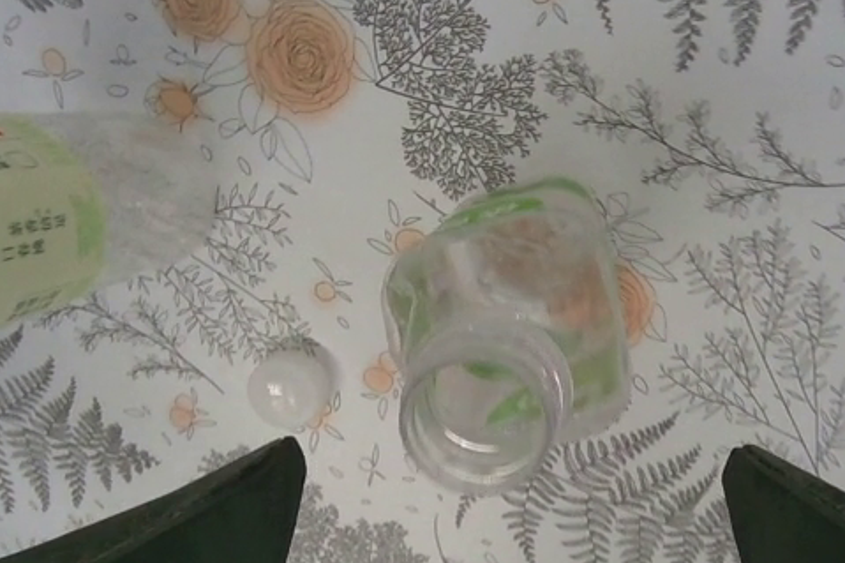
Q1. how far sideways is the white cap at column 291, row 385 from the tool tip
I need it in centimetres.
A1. left 9.5

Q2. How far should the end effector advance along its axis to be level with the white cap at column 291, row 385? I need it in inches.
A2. 4.0

